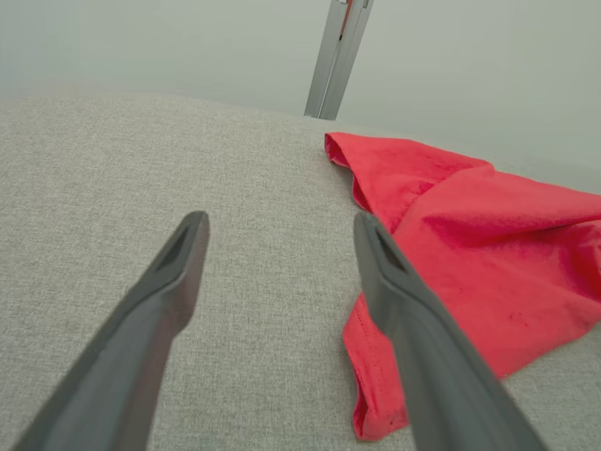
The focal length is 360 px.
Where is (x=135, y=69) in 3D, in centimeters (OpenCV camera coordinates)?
(-32.8, -31.2, 67.7)

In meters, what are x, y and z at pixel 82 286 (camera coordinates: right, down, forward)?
(-0.128, 0.036, 0.202)

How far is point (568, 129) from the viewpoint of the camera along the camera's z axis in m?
0.846

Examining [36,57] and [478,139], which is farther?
[478,139]

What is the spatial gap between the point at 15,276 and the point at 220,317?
0.123 metres

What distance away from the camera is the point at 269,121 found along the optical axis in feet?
1.378

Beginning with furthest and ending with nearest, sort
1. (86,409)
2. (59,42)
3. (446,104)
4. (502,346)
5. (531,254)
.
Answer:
(446,104)
(59,42)
(531,254)
(502,346)
(86,409)

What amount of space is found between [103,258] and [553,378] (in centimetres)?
29.2

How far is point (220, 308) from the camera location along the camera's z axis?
0.215 meters

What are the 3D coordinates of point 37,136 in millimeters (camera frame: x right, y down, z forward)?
(-239, -80, 302)

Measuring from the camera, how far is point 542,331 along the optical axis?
0.788 ft

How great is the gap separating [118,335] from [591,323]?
0.983 ft

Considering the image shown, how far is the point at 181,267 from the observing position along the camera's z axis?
8.2 centimetres

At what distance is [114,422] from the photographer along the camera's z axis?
2.19 inches

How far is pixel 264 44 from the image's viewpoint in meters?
0.673

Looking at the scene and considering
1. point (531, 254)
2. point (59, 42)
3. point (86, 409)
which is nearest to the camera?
point (86, 409)

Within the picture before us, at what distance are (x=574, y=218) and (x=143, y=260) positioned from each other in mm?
329

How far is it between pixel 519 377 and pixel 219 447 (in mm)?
184

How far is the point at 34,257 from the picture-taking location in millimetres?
208

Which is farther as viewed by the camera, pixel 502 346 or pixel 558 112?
pixel 558 112

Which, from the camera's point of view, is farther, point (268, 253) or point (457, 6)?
point (457, 6)

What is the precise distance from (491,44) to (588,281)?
1.988 ft

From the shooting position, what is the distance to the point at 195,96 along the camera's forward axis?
0.724 m
